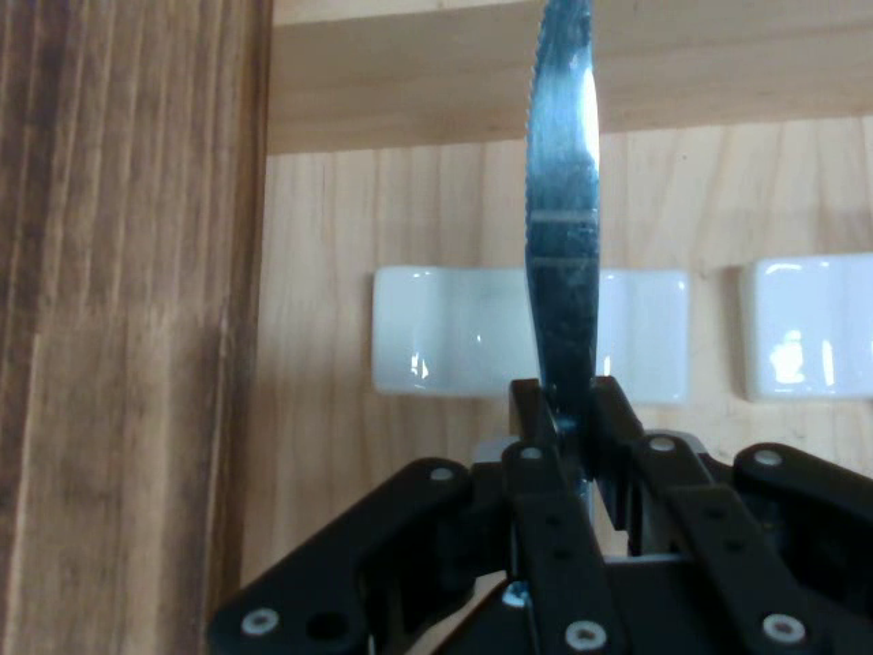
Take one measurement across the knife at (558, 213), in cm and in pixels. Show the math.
Real size ≈ 1.5 cm
Endpoints: (525, 213), (598, 213)
Size in pixels = 598 - 525 = 73 px
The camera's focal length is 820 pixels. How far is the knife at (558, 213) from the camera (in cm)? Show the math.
Distance = focal length × real size / size in pixels = 820 × 1.5 / 73 = 16.8 cm
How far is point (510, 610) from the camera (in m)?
0.107
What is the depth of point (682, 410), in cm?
26.6
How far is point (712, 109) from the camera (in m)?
0.268
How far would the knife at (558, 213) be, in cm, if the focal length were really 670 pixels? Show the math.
Distance = focal length × real size / size in pixels = 670 × 1.5 / 73 = 13.8 cm
